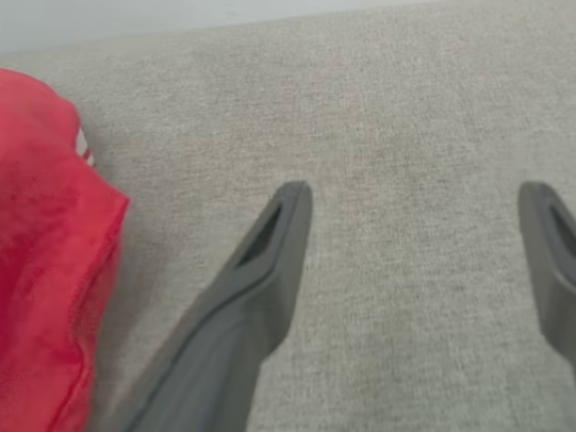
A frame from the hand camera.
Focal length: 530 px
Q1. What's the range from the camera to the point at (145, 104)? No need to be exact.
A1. The point at (145, 104) sits about 28 cm away.

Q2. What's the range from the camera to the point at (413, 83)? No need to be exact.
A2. The point at (413, 83) sits about 24 cm away.

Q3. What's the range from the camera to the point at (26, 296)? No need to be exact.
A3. The point at (26, 296) sits about 16 cm away.

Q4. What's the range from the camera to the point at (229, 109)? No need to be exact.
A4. The point at (229, 109) sits about 26 cm away.

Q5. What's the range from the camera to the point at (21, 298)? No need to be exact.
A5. The point at (21, 298) sits about 16 cm away.

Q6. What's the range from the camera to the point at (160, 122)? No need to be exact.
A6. The point at (160, 122) sits about 26 cm away.

